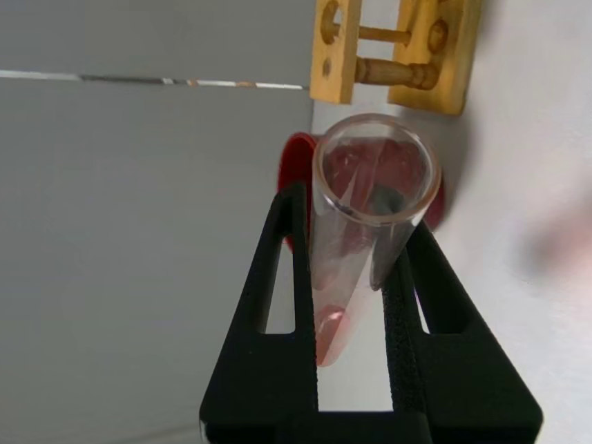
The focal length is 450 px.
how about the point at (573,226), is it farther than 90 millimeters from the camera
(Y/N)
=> Y
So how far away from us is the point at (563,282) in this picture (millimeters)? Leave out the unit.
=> 217
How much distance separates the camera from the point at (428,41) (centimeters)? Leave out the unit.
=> 27.4
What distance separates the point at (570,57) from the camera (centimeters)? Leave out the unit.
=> 20.5
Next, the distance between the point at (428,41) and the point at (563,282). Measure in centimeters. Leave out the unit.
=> 16.1
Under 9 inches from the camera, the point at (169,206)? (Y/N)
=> N
